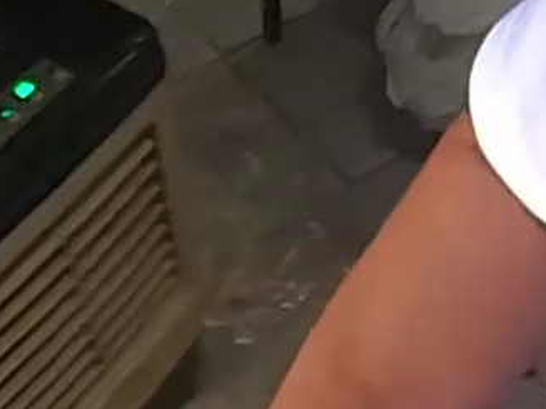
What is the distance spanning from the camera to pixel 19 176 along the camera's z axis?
0.85 m

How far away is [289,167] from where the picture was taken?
5.761 feet

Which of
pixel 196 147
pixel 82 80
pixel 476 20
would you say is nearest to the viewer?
pixel 82 80

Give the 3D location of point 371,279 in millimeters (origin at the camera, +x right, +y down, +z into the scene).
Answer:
(40, 31, 421)

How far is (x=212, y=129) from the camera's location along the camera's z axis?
1.68 m

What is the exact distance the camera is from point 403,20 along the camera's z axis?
4.693 feet

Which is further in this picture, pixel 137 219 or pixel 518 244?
pixel 137 219

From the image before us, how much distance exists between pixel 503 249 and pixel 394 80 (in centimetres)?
100.8

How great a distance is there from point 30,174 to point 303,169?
0.94m

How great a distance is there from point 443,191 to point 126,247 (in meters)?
0.69

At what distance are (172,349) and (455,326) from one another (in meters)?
0.94

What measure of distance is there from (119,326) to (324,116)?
731mm

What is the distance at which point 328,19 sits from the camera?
188.1cm

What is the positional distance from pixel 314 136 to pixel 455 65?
441 millimetres

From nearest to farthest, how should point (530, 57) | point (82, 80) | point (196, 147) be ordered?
point (530, 57) → point (82, 80) → point (196, 147)

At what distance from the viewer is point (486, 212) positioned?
1.398 ft

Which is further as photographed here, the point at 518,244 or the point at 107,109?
the point at 107,109

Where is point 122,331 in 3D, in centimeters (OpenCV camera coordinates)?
(-17.8, 15.1, 117.0)

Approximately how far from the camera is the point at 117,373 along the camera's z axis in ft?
3.96

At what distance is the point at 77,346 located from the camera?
108.8 cm

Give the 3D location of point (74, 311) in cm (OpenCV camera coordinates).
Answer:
(-21.1, 11.4, 104.1)

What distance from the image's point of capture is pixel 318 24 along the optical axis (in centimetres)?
185.6

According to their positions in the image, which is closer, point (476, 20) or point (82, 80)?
point (82, 80)
